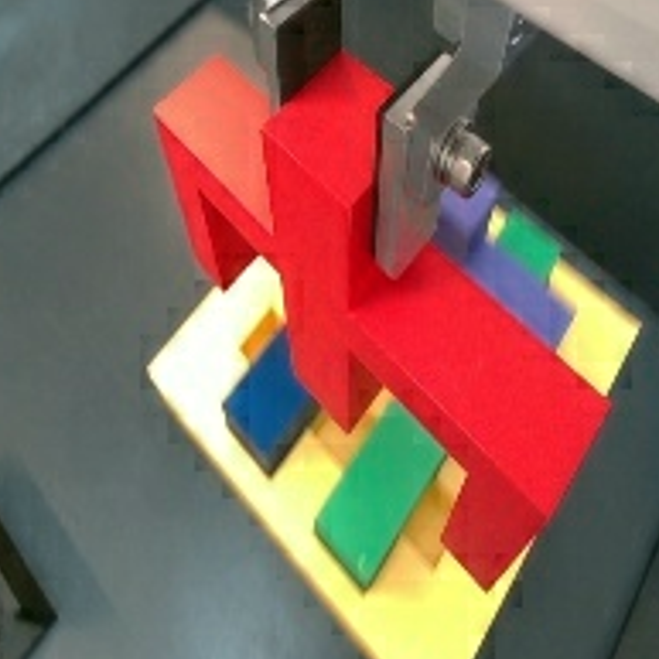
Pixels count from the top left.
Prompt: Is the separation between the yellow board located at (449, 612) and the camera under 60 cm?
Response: Yes

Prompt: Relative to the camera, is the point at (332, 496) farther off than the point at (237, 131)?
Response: Yes

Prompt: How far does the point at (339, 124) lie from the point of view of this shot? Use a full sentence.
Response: The z-distance from the camera to the point at (339, 124) is 13.4 cm.

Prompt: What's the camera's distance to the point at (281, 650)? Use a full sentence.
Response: The photo places the point at (281, 650) at a depth of 33.5 cm.

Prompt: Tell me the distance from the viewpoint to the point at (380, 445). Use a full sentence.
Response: The point at (380, 445) appears at a camera distance of 29.6 cm.

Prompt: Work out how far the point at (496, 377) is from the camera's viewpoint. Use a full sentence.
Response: The camera's distance to the point at (496, 377) comes out to 14.3 cm.

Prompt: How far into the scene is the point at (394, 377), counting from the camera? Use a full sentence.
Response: The estimated depth of the point at (394, 377) from the camera is 15.1 cm.

